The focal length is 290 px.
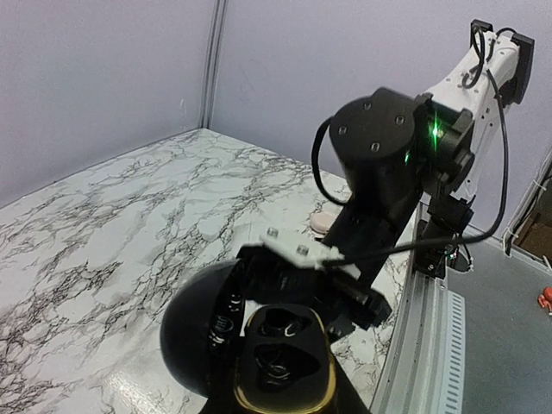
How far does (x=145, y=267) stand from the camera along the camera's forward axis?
1.262 ft

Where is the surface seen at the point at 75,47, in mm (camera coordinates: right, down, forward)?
(-438, -351, 443)

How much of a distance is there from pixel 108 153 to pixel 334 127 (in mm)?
676

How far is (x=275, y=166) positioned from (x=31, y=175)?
59.8 centimetres

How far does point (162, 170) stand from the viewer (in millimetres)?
627

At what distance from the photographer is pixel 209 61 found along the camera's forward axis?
83.2 cm

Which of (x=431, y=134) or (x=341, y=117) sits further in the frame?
(x=431, y=134)

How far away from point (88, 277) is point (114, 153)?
0.442 meters

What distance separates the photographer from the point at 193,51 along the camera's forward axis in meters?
0.763

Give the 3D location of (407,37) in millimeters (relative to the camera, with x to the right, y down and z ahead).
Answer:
(310, -431, 582)

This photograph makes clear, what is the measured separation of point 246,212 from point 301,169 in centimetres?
26.9

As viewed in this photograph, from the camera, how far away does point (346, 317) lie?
0.212m

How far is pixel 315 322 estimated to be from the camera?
8.6 cm

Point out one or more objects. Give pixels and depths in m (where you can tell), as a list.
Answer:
- charging case (280, 362): 0.073 m
- pale pinkish pebble (324, 222)

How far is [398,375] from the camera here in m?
0.311

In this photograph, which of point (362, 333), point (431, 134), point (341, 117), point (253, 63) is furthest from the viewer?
point (253, 63)

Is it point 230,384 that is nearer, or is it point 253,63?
point 230,384

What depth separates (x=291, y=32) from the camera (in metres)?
0.706
